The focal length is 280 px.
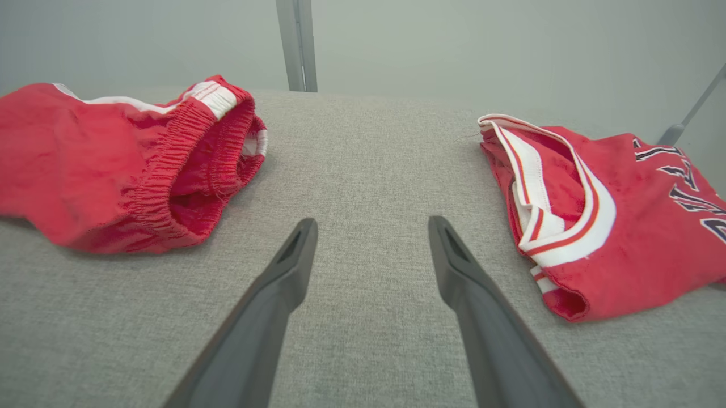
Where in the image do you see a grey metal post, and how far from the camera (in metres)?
(296, 45), 0.644 metres

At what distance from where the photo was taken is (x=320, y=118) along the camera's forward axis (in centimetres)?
31.1

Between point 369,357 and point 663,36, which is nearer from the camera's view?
point 369,357

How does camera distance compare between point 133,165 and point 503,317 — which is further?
point 133,165

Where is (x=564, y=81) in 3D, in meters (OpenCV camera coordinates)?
(0.477, -0.289, 0.645)

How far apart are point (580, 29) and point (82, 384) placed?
88.2 centimetres

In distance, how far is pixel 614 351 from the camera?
0.459 feet

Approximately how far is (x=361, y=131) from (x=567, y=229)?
0.197m

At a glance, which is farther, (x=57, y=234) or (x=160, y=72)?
(x=160, y=72)

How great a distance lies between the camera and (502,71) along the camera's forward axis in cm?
64.6

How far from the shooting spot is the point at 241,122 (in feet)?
0.606

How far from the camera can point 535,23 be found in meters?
0.580

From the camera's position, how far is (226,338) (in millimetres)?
64

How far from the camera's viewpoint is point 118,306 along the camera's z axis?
0.148 metres

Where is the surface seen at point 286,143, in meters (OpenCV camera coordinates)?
(-0.072, -0.056, 0.264)

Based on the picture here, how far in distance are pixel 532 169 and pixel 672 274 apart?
0.331ft

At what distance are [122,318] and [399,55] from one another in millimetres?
680

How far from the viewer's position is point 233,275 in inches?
6.43
